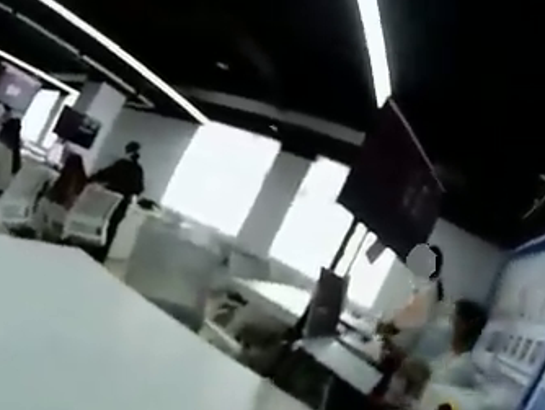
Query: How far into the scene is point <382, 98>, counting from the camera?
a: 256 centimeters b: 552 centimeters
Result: a
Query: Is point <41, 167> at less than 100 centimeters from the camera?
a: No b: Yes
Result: a
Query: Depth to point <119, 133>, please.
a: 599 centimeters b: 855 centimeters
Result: a
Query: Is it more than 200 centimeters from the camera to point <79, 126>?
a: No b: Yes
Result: b
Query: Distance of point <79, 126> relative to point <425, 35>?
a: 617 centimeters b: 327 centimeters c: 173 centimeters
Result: b
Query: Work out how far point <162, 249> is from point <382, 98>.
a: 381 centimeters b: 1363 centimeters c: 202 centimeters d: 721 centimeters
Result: c
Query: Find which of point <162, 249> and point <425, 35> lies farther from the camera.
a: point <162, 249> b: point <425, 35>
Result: b
